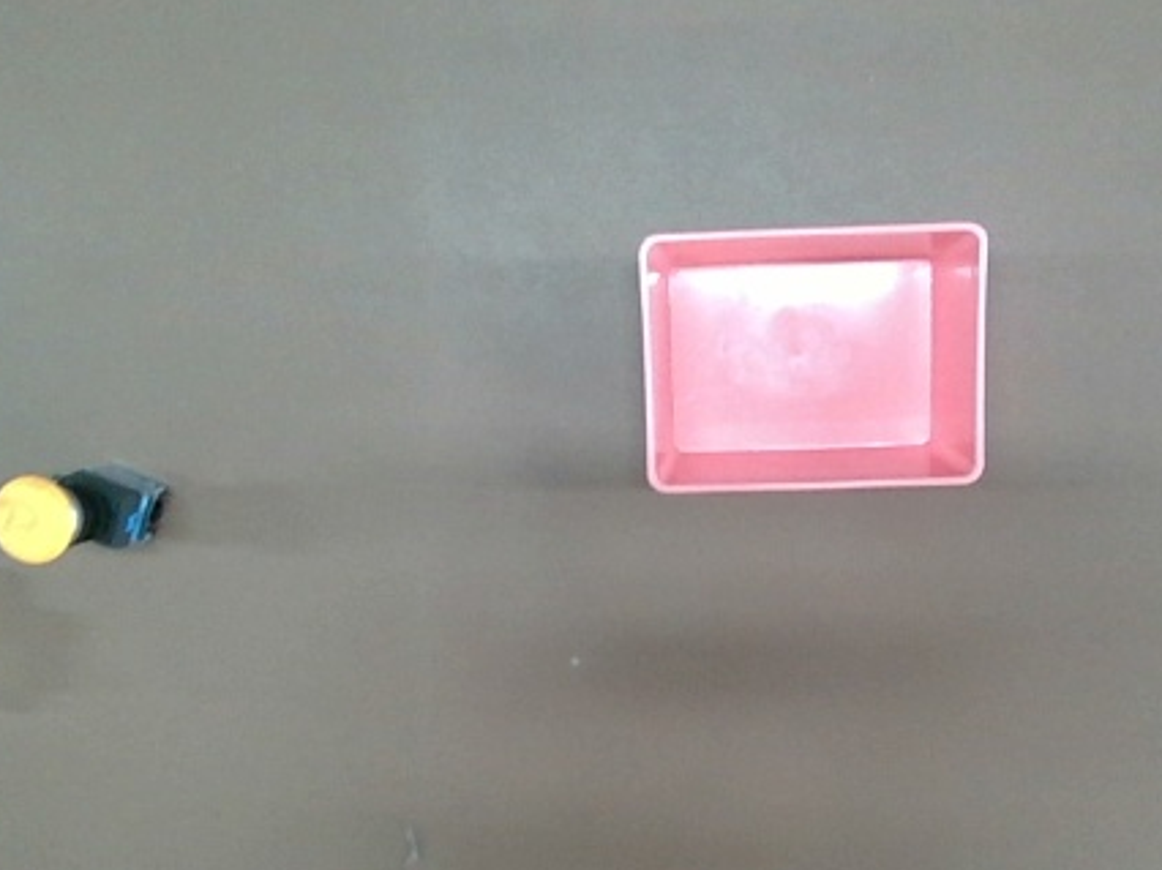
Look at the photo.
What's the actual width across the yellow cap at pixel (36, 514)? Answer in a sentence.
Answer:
To fit around the yellow cap at pixel (36, 514), the fingers should spread 4 cm.
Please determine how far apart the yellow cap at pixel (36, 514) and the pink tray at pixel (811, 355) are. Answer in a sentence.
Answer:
The 3D distance between the yellow cap at pixel (36, 514) and the pink tray at pixel (811, 355) comes to 36 cm.
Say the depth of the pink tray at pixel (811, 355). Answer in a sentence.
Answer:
The distance from the camera to the pink tray at pixel (811, 355) is 51 cm.
